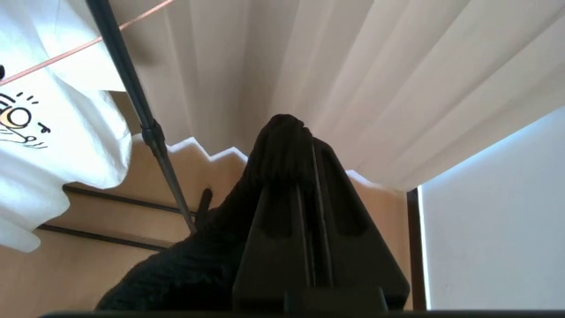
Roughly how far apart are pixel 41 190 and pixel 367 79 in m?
0.952

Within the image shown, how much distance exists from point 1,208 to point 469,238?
1396mm

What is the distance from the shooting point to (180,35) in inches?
32.32

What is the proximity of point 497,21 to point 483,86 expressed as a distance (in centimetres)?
21.1

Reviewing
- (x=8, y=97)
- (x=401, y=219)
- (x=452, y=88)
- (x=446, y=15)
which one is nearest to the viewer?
(x=8, y=97)

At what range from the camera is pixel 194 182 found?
1.306 meters

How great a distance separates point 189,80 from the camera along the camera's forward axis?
982mm

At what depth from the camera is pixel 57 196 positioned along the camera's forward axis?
80.6 cm

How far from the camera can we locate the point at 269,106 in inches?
39.83

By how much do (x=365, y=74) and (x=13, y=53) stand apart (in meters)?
0.786

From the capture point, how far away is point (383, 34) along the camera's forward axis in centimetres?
69.9

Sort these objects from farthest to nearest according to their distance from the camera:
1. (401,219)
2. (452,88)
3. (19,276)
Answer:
(401,219), (19,276), (452,88)

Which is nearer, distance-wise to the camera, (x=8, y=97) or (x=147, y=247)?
(x=8, y=97)

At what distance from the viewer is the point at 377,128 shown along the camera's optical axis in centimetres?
105.0

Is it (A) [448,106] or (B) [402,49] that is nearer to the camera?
(B) [402,49]

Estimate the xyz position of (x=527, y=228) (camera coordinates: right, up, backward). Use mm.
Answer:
(714, -199, -828)

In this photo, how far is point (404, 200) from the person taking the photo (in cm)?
146.5

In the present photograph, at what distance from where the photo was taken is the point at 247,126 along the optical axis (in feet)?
3.928

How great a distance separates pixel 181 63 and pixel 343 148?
710mm

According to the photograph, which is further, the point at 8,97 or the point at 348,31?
the point at 348,31

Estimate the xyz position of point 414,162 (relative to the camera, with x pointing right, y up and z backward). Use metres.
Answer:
(0.557, -0.008, -1.209)

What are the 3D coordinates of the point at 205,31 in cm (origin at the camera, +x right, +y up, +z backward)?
(-21.0, 34.9, -77.0)

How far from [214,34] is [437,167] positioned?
40.40 inches
